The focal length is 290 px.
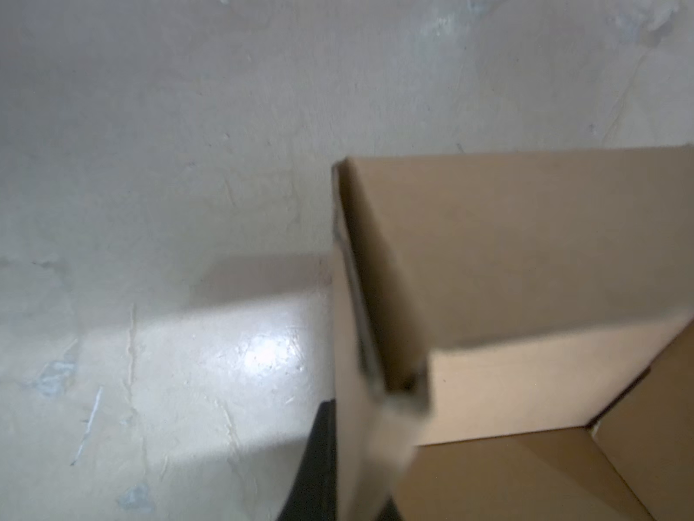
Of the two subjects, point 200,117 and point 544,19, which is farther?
point 544,19

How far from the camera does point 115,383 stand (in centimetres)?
12.9

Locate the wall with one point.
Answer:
(372, 432)

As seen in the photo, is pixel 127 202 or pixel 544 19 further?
pixel 544 19

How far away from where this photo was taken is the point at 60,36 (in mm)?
99

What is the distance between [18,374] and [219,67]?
0.14 m

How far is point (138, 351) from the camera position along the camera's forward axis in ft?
0.42

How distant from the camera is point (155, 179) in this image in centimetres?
11.5

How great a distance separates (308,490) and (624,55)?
22.4cm

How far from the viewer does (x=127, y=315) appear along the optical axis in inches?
4.86

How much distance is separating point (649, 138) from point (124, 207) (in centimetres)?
26.5

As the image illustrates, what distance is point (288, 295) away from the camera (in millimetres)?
136

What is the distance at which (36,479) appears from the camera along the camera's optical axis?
131mm

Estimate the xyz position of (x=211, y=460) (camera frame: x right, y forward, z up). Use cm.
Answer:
(-6.8, 14.7, -9.4)

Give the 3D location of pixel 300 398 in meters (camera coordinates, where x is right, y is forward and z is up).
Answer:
(-0.024, 0.150, -0.066)

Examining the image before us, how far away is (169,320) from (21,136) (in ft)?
0.27

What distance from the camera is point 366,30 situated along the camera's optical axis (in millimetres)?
119
